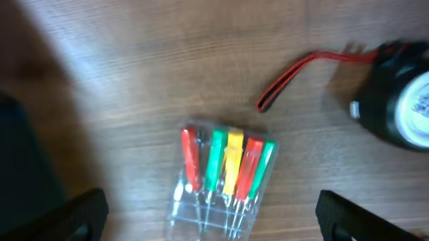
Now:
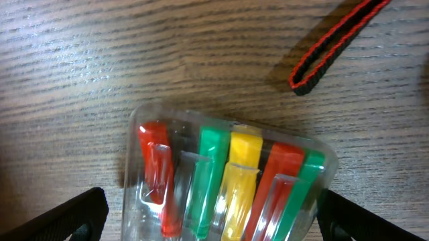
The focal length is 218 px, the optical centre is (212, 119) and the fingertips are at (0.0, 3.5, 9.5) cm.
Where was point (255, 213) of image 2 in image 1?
[241, 174]
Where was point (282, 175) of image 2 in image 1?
[253, 152]
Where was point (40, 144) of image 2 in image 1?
[121, 141]
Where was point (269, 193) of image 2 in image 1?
[248, 162]
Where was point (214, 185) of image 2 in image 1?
[220, 159]
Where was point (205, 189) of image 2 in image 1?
[215, 161]
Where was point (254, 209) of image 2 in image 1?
[240, 171]
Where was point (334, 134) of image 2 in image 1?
[281, 132]
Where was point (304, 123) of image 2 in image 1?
[265, 127]
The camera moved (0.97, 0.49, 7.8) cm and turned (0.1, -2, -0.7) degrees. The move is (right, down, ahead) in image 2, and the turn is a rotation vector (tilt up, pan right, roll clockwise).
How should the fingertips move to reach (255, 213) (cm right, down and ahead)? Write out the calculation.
Match in image 1: (241, 174)
Lens distortion: small
Without the rotation = (241, 174) rotated by (-0.1, 2, 0.7) degrees = (248, 175)
Shift in y = 175 - 213 = -38 px
Pixels from centre = 175 - 119 = 56 px
Depth = (focal length * move down - pixels from centre * move ahead) / shift = (218 * 0.49 - 56 * 7.8) / (-38) = (106.82 - 436.8) / (-38) = -329.98 / (-38) = 8.7 cm
Right of the camera = (x - centre x) * depth / focal length = (255 - 212) * 8.7 / 218 = 1.7 cm
Down from the camera = (y - centre y) * depth / focal length = (213 - 119) * 8.7 / 218 = 3.8 cm
Offset = (right, down, depth) - fingertips = (1.7, 3.8, 8.7) - (0.0, 3.5, 9.5) = (1.7, 0.3, -0.8) cm
Would the fingertips close on that exact spot? yes
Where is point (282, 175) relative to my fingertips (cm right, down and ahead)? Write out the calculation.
Match in image 1: (253, 152)
Lens distortion: small
Without the rotation = (253, 152) rotated by (-0.1, 2, 0.7) degrees = (261, 153)
Shift in y = 153 - 175 = -22 px
Pixels from centre = 153 - 119 = 34 px
Depth = (focal length * move down - pixels from centre * move ahead) / shift = (218 * 0.49 - 34 * 7.8) / (-22) = (106.82 - 265.2) / (-22) = -158.38 / (-22) = 7.2 cm
Right of the camera = (x - centre x) * depth / focal length = (282 - 212) * 7.2 / 218 = 2.3 cm
Down from the camera = (y - centre y) * depth / focal length = (175 - 119) * 7.2 / 218 = 1.8 cm
Offset = (right, down, depth) - fingertips = (2.3, 1.8, 7.2) - (0.0, 3.5, 9.5) = (2.3, -1.7, -2.3) cm
Would the fingertips close on that exact spot? no
